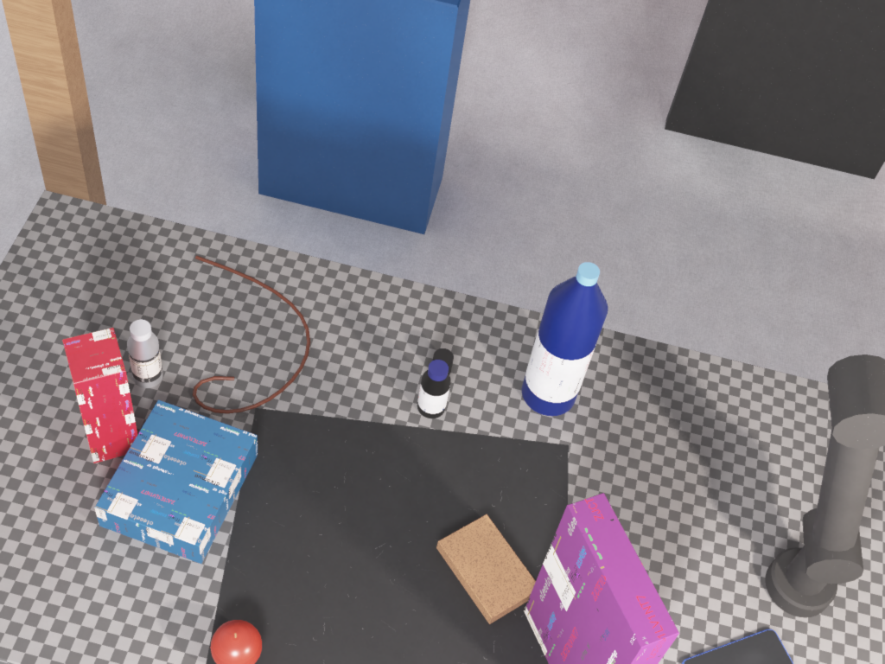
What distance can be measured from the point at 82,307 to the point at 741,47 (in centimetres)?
205.5

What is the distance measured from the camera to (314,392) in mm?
1866

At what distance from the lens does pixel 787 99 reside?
3351 mm

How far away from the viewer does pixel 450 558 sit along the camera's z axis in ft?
5.584

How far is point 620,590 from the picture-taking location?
1.376m

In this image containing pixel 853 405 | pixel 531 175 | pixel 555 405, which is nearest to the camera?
pixel 853 405

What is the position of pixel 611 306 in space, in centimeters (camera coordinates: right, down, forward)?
(43.9, -6.6, 312.6)

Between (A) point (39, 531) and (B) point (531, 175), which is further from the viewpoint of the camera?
(B) point (531, 175)

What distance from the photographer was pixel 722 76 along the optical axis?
3.337 m

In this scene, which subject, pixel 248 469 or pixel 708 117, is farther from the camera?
pixel 708 117

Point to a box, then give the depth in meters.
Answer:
(177,481), 1.688 meters

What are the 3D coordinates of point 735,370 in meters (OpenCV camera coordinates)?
(0.482, 0.063, 1.980)

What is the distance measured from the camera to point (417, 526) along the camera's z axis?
68.91 inches

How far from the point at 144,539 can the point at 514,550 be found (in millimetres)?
526

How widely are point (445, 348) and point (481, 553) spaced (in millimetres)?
347

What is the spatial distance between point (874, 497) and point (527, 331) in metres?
0.600

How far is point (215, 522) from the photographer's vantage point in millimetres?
1679

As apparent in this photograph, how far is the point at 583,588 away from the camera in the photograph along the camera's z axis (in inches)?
57.26
